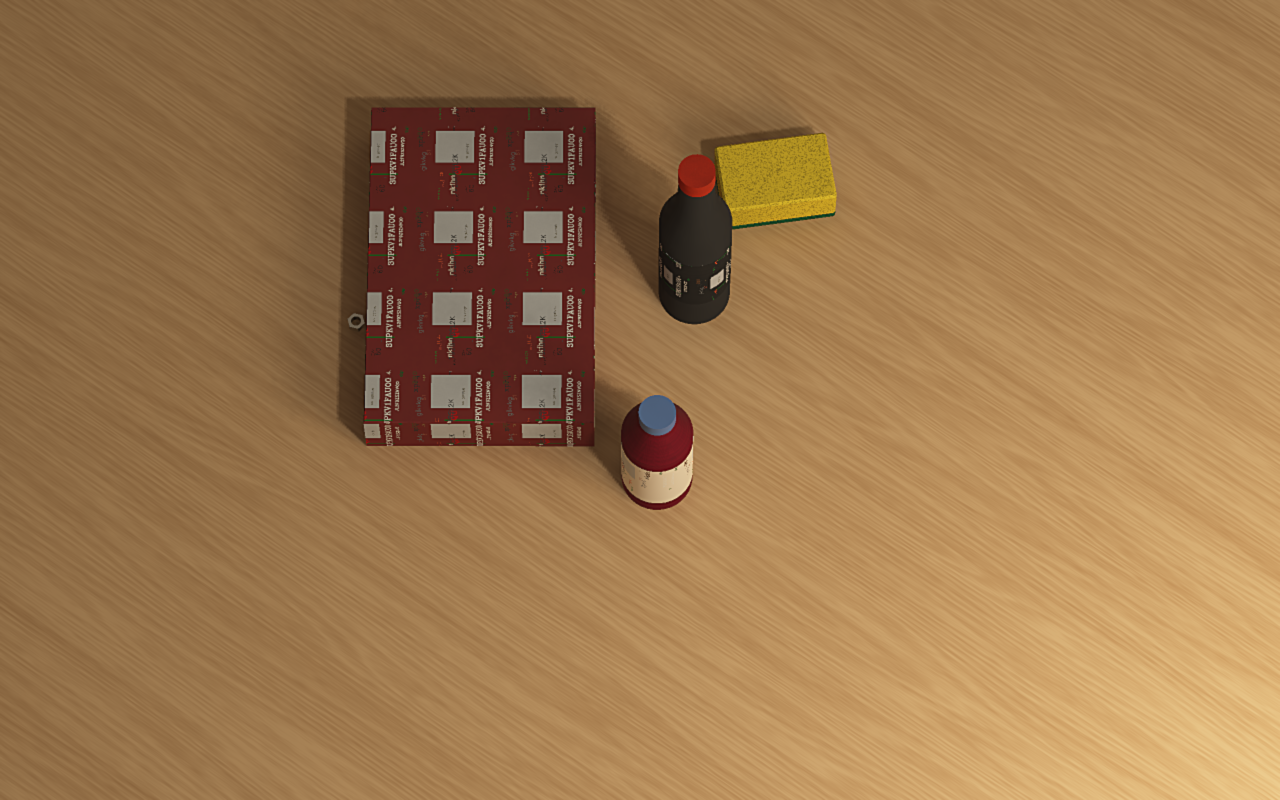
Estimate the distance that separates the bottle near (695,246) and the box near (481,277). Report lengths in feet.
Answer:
About 0.7 ft
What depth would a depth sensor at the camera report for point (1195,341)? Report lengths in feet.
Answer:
About 13.8 ft
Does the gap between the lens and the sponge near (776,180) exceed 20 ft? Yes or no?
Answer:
No
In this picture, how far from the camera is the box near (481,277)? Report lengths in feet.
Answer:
About 13.7 ft
